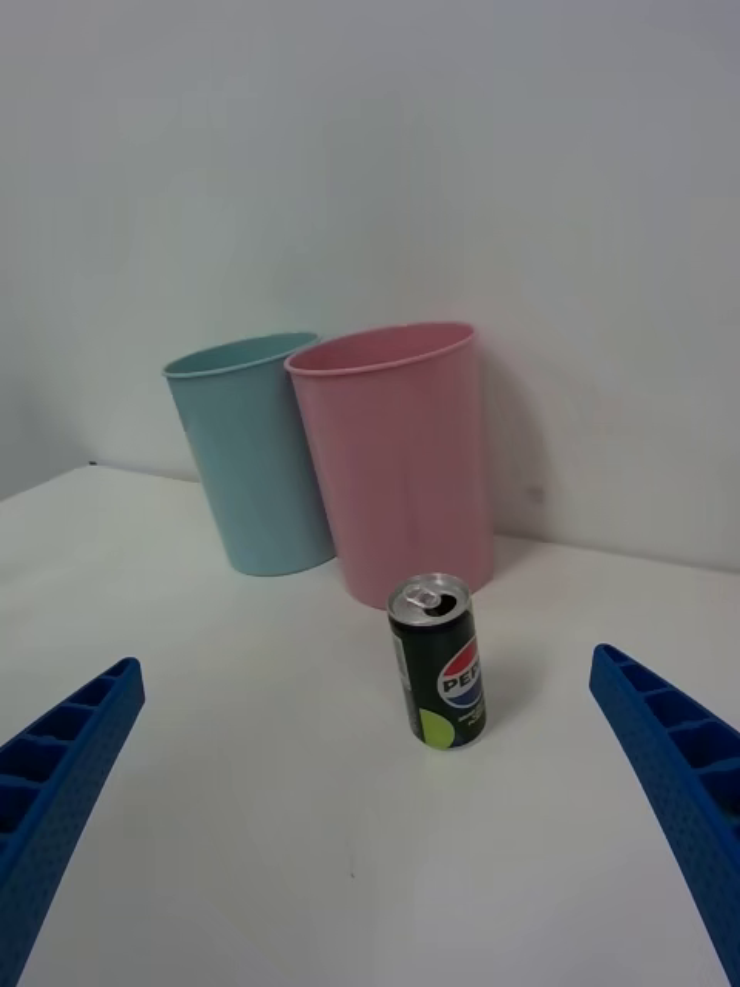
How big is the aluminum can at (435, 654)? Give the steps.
Real size ≈ 11.4 cm
Edges: (425, 576), (449, 750)
Size in the image = √((449 − 425)² + (750 − 576)²) = 176 px
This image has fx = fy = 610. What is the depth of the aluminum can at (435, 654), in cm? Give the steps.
Distance = focal length × real size / size in the image = 610 × 11.4 / 176 = 39.5 cm
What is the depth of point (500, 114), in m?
0.463
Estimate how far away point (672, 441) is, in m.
0.496
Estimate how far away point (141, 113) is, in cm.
68.1
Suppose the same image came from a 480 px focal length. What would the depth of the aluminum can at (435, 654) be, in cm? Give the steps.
Distance = focal length × real size / size in the image = 480 × 11.4 / 176 = 31.1 cm
